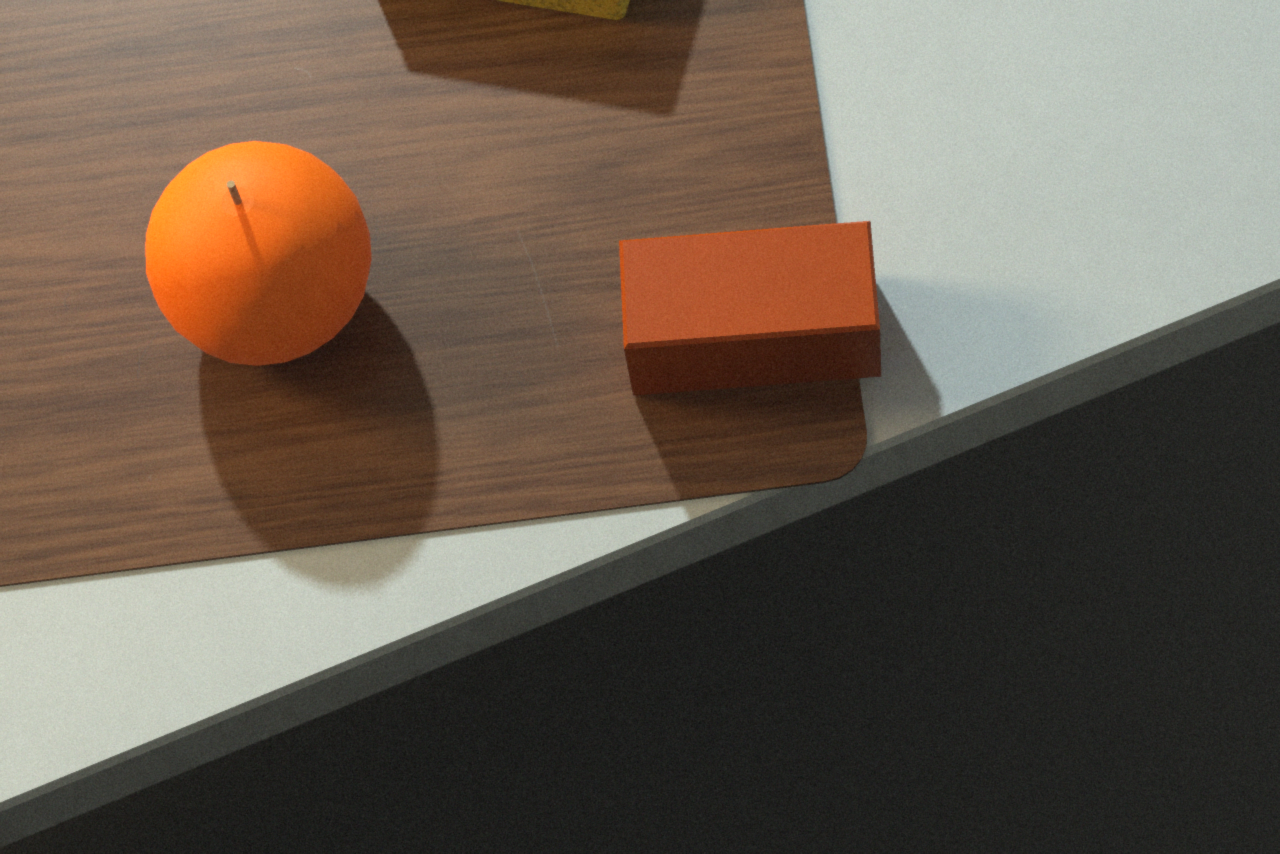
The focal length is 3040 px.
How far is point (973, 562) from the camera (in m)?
1.76
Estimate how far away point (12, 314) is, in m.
0.96
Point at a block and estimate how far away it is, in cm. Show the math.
Location: (750, 308)
Endpoints: (623, 318), (876, 298)
Apparent size = √((876 - 623)² + (318 - 298)²) = 254 px
True size ≈ 7.5 cm
Distance = focal length × true size / apparent size = 3040 × 7.5 / 254 = 89.8 cm
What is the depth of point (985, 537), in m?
1.76
